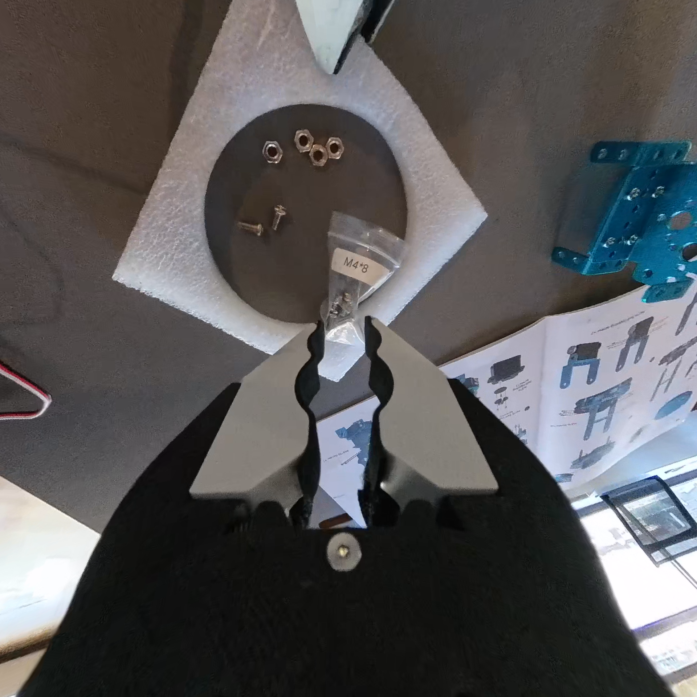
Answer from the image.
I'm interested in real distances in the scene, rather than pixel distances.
distance from point x=17, y=593 to point x=437, y=203 ... 359.1 centimetres.
3D distance between point x=54, y=222 and point x=19, y=200 ... 1.0 centimetres.
range to point x=17, y=593 ... 208.8 centimetres.
depth order point x=336, y=473 vs point x=19, y=200 - farther ... Point x=336, y=473.
farther target (point x=437, y=203, point x=500, y=473) ... Point x=437, y=203.
